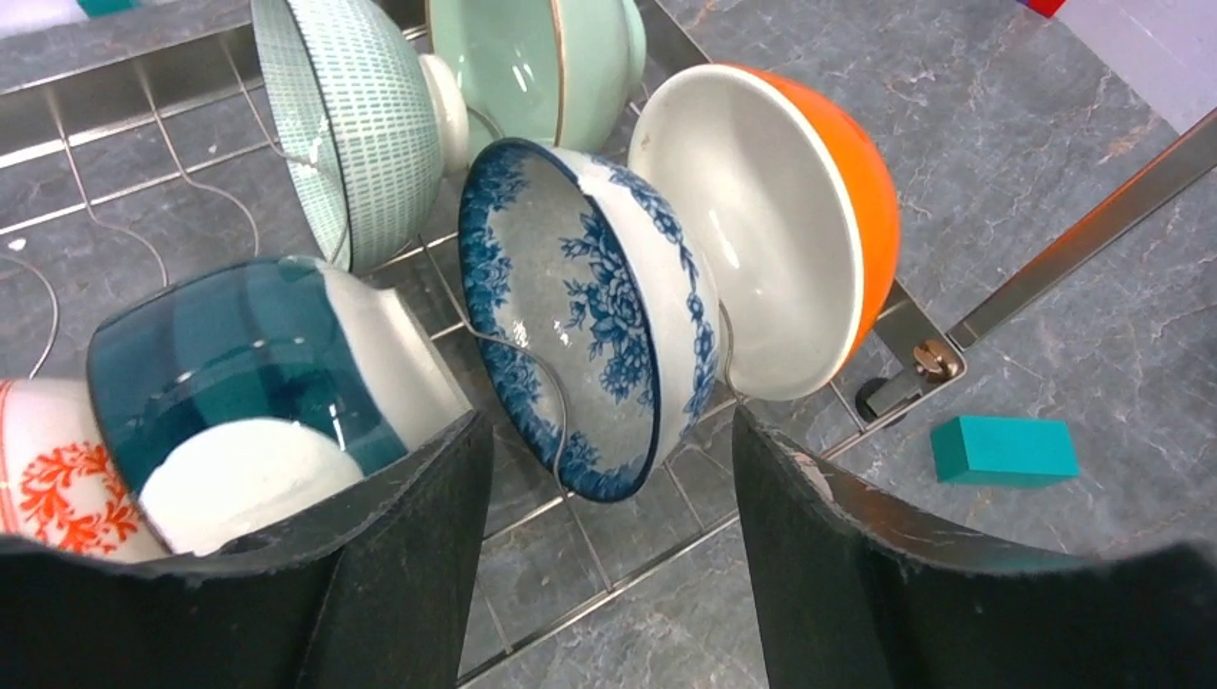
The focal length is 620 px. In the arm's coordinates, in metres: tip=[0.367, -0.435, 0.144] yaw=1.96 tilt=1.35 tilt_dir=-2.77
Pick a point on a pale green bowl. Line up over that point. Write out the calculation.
Pale green bowl: pixel (500, 43)
Going straight down, the gripper lands at: (595, 489)
Error right in the image ≈ -0.046 m
Error up in the image ≈ 0.201 m
Image right, in the arm's axes = (cos(yaw), sin(yaw)) = (cos(1.96), sin(1.96)) = (-0.379, 0.925)
Image up, in the arm's axes = (-sin(yaw), cos(yaw)) = (-0.925, -0.379)
Move = error right × image right + error up × image up = -0.046 × (-0.379, 0.925) + 0.201 × (-0.925, -0.379) = (-0.168, -0.119) m
Target = tip + move = (0.367, -0.435) + (-0.168, -0.119) = (0.199, -0.554) m
Length of the move = √((-0.168)² + (-0.119)²) = 0.206 m
Lined up already (within 0.02 m)? 0.206 ≥ 0.02, so no
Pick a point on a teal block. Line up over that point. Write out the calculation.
Teal block: pixel (1012, 452)
Going straight down, the gripper lands at: (595, 489)
Error right in the image ≈ 0.182 m
Error up in the image ≈ 0.027 m
Image right, in the arm's axes = (cos(yaw), sin(yaw)) = (cos(1.96), sin(1.96)) = (-0.379, 0.925)
Image up, in the arm's axes = (-sin(yaw), cos(yaw)) = (-0.925, -0.379)
Move = error right × image right + error up × image up = 0.182 × (-0.379, 0.925) + 0.027 × (-0.925, -0.379) = (-0.094, 0.158) m
Target = tip + move = (0.367, -0.435) + (-0.094, 0.158) = (0.273, -0.277) m
Length of the move = √((-0.094)² + 0.158²) = 0.184 m
Lined up already (within 0.02 m)? 0.184 ≥ 0.02, so no
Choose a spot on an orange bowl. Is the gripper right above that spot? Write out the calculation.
Orange bowl: pixel (851, 147)
Going straight down, the gripper lands at: (595, 489)
Error right in the image ≈ 0.068 m
Error up in the image ≈ 0.080 m
Image right, in the arm's axes = (cos(yaw), sin(yaw)) = (cos(1.96), sin(1.96)) = (-0.379, 0.925)
Image up, in the arm's axes = (-sin(yaw), cos(yaw)) = (-0.925, -0.379)
Move = error right × image right + error up × image up = 0.068 × (-0.379, 0.925) + 0.080 × (-0.925, -0.379) = (-0.100, 0.033) m
Target = tip + move = (0.367, -0.435) + (-0.100, 0.033) = (0.267, -0.402) m
Length of the move = √((-0.100)² + 0.033²) = 0.105 m
Lined up (within 0.02 m)? 0.105 ≥ 0.02, so no
